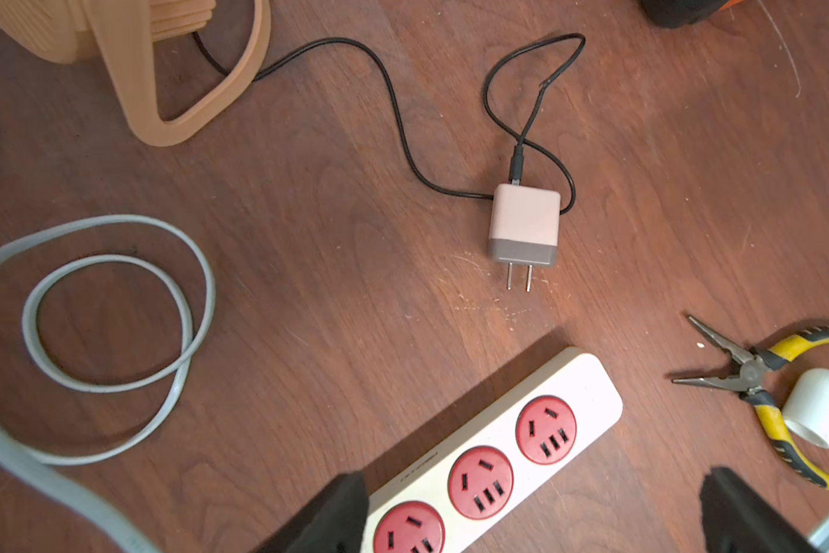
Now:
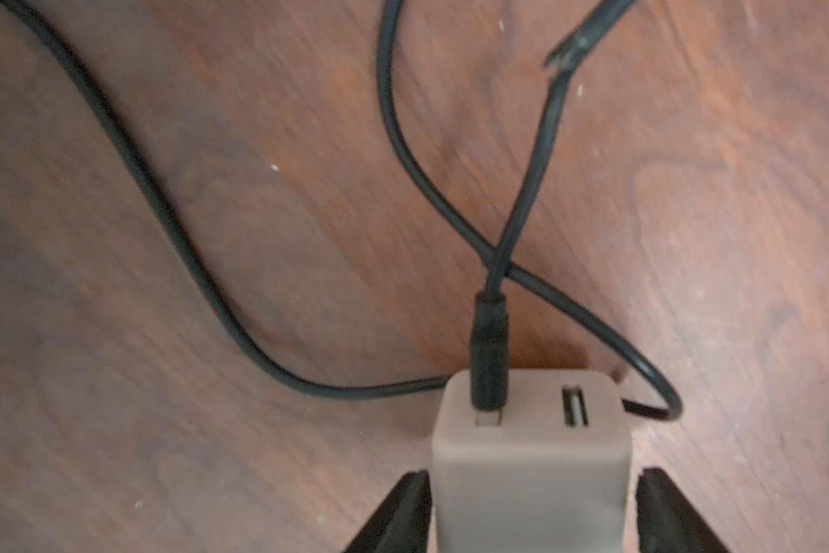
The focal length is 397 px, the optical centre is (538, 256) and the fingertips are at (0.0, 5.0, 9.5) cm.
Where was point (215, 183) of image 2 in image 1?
[419, 117]
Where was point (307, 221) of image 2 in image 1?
[448, 134]
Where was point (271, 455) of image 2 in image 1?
[409, 227]
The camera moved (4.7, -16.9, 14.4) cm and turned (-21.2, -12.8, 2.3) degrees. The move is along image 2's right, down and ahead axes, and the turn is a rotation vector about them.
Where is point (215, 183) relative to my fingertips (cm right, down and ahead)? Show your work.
Match in image 1: (419, 117)
Lens distortion: small
Corrected for the turn = (419, 117) rotated by (21.2, 12.8, -2.3) degrees = (486, -66)
Shift in x = 486 - 215 = 271 px
Pixels from centre = 486 - 538 = -52 px
Depth = (focal length · move right - pixels from centre · move ahead) / shift = (397 · 4.7 - (-52) · 14.4) / 271 = (1865.9 - (-748.8)) / 271 = 2614.7 / 271 = 9.6 cm
Right of the camera = (x - centre x) · depth / focal length = (215 - 538) · 9.6 / 397 = -7.8 cm
Down from the camera = (y - centre y) · depth / focal length = (183 - 256) · 9.6 / 397 = -1.8 cm
Offset = (right, down, depth) - fingertips = (-7.8, -1.8, 9.6) - (0.0, 5.0, 9.5) = (-7.8, -6.8, 0.1) cm
Between the fingers? no
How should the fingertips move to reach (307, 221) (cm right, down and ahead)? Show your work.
Match in image 1: (448, 134)
Lens distortion: small, but non-square pixels can throw off triangulation
Depth by eye ≈ 9.7 cm
Right of the camera = (x - centre x) · depth / focal length = (307 - 538) · 9.7 / 397 = -5.6 cm
Down from the camera = (y - centre y) · depth / focal length = (221 - 256) · 9.7 / 397 = -0.9 cm
Offset = (right, down, depth) - fingertips = (-5.6, -0.9, 9.7) - (0.0, 5.0, 9.5) = (-5.6, -5.9, 0.2) cm
Between the fingers? no
